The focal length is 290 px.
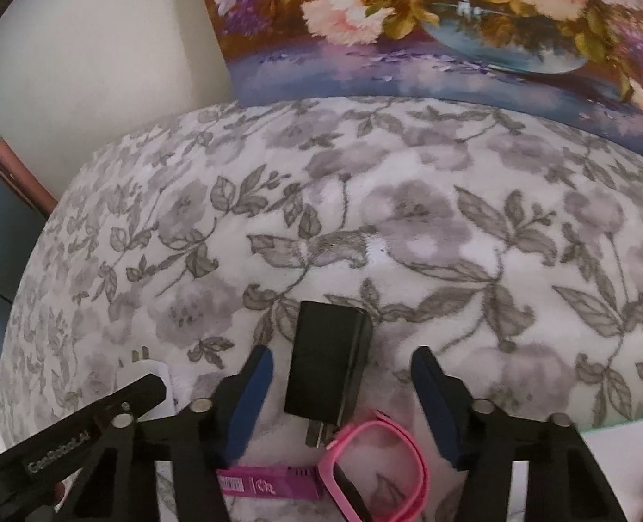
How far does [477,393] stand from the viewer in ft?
0.39

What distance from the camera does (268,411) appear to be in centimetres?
14.3

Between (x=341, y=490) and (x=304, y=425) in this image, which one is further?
(x=304, y=425)

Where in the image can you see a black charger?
(326, 362)

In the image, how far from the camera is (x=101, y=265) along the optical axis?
0.825 ft

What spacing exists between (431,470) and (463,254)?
126 mm

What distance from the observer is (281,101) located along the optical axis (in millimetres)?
302

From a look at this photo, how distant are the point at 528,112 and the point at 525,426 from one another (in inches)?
11.73

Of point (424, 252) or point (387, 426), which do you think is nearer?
point (387, 426)

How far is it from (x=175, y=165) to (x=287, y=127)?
14.5 centimetres

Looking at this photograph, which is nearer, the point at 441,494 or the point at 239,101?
the point at 441,494

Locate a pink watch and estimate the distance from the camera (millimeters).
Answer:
[375,476], 112 millimeters

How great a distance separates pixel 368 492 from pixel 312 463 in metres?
0.04

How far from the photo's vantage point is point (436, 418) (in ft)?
0.25

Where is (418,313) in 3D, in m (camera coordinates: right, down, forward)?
(0.054, 0.029, 0.149)

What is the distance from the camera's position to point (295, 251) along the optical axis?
18.9 cm

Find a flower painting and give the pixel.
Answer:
(449, 18)

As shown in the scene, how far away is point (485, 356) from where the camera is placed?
5.00 inches

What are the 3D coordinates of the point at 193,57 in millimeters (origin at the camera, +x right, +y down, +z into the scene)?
(-205, -320, 327)

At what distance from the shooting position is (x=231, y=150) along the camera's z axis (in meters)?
0.27
